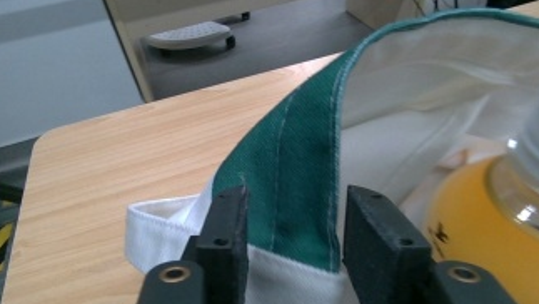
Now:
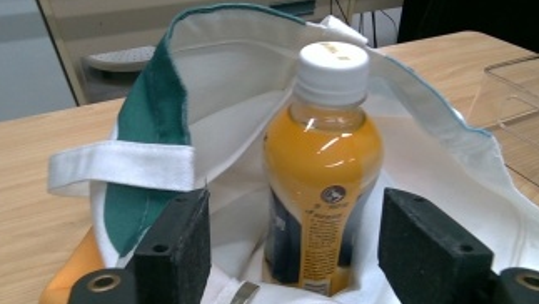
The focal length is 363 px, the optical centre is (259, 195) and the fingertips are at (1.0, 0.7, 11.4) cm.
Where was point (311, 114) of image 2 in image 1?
[533, 200]
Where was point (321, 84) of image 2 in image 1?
out of view
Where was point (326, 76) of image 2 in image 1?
out of view
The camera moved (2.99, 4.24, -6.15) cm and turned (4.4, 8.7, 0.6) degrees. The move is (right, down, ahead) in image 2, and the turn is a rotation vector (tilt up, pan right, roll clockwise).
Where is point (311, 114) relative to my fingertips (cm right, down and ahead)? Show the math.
In image 1: (533, 200)
Lens distortion: small
Corrected for the turn = (533, 200) rotated by (-4.4, -8.7, -0.6) degrees = (456, 224)
Parallax in x = 456 - 311 = 145 px
Pixels from centre = 456 - 259 = 197 px
Depth = (focal length × move right - pixels from centre × move ahead) / parallax = (363 × 2.99 - 197 × (-6.15)) / 145 = (1085.37 - (-1211.55)) / 145 = 2296.92 / 145 = 15.8 cm
Right of the camera = (x - centre x) × depth / focal length = (311 - 259) × 15.8 / 363 = 2.3 cm
Down from the camera = (y - centre y) × depth / focal length = (114 - 195) × 15.8 / 363 = -3.5 cm
Offset = (right, down, depth) - fingertips = (2.3, -3.5, 15.8) - (1.0, 0.7, 11.4) = (1.3, -4.2, 4.4) cm
Between the fingers? no
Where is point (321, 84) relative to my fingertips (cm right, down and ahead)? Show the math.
In image 1: out of view, so can't triangulate
Depth by eye ≈ 14.5 cm
Right of the camera = (x - centre x) × depth / focal length = (321 - 259) × 14.5 / 363 = 2.5 cm
Down from the camera = (y - centre y) × depth / focal length = (84 - 195) × 14.5 / 363 = -4.4 cm
Offset = (right, down, depth) - fingertips = (2.5, -4.4, 14.5) - (1.0, 0.7, 11.4) = (1.5, -5.1, 3.1) cm
Between the fingers? no
